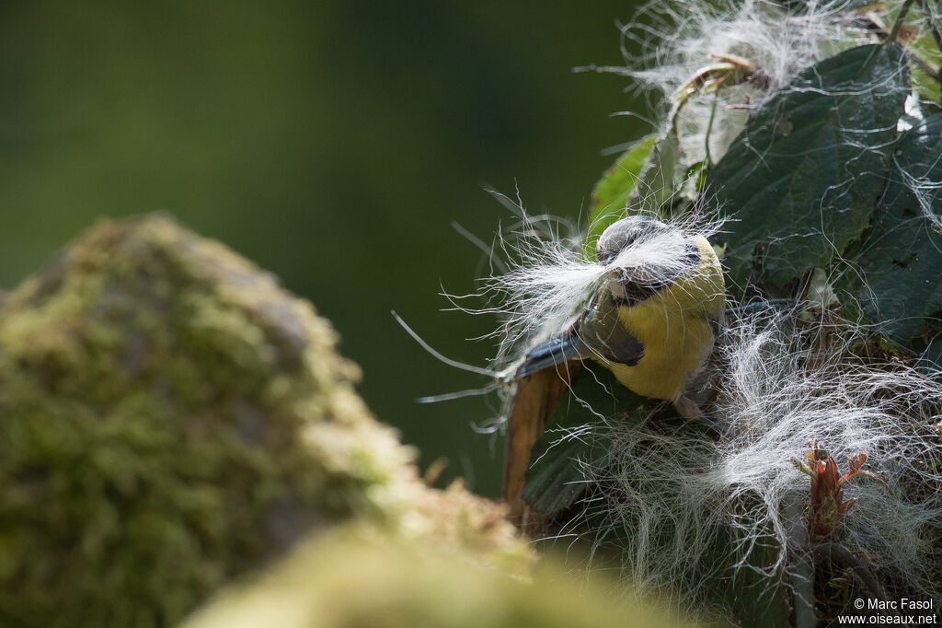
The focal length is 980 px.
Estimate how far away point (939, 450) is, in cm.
29.8
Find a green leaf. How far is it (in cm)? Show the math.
Pixel: (811, 164)
Endpoints: (738, 283), (892, 43)
Size in pixels = sqrt((892 - 738)**2 + (283 - 43)**2) = 285 px
Real size ~ 9.3 cm
Depth = focal length * real size / size in pixels = 980 * 9.3 / 285 = 32.0 cm
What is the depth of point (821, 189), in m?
0.32
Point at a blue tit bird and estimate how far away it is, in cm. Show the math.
Pixel: (645, 312)
Endpoints: (610, 368), (698, 235)
Size in pixels = sqrt((698 - 610)**2 + (368 - 235)**2) = 159 px
Real size ~ 4.9 cm
Depth = focal length * real size / size in pixels = 980 * 4.9 / 159 = 30.2 cm
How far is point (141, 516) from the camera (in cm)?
33.5
